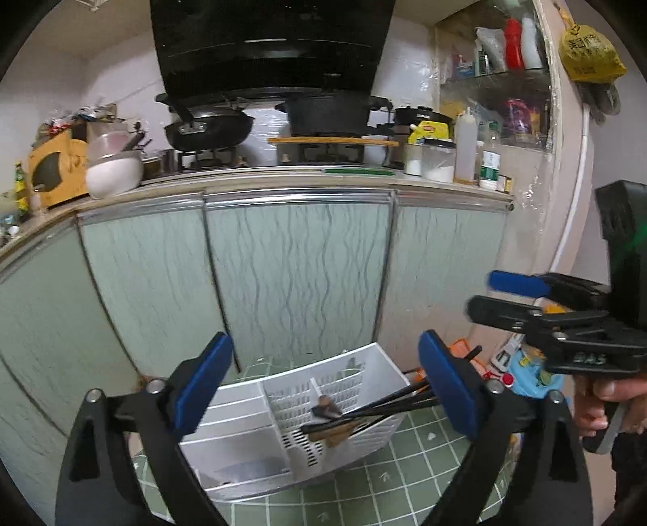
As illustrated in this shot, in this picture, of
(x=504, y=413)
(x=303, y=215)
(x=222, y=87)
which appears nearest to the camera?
(x=504, y=413)

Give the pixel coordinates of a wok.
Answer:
[206, 130]

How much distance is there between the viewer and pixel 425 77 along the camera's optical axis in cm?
86.5

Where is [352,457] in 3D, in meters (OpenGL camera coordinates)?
(0.034, -0.225, -0.233)

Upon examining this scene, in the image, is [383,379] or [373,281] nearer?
[383,379]

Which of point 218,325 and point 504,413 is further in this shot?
point 218,325

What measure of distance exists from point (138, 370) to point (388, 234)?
1021 millimetres

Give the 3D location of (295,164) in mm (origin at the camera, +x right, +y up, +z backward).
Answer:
(-85, 319, -705)

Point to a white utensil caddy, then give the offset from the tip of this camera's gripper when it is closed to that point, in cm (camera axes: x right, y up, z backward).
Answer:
(380, 374), offset (6.5, -8.6, -13.0)

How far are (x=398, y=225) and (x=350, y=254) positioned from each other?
14.1cm

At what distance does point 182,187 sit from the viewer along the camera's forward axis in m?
0.485

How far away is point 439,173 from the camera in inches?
23.25

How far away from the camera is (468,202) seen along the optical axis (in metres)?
0.585

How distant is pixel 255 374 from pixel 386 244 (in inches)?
17.05

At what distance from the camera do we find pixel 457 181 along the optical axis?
64.6 cm

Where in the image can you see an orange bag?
(459, 350)

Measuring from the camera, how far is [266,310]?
0.660 m

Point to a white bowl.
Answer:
[113,174]

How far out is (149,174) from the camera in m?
0.618

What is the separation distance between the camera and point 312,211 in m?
0.556

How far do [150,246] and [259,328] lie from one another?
0.383 meters

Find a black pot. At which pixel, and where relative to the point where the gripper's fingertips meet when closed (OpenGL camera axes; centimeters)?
(328, 113), offset (1.4, 50.4, -51.6)
